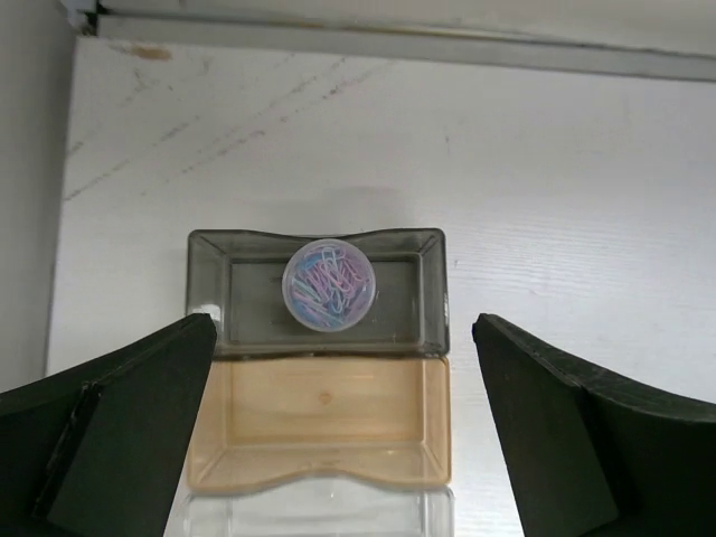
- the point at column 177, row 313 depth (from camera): 0.33 m
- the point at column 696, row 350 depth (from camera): 0.34 m
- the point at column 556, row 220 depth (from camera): 0.34 m
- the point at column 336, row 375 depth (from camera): 0.33 m
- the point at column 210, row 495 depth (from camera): 0.26 m
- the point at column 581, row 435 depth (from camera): 0.08 m
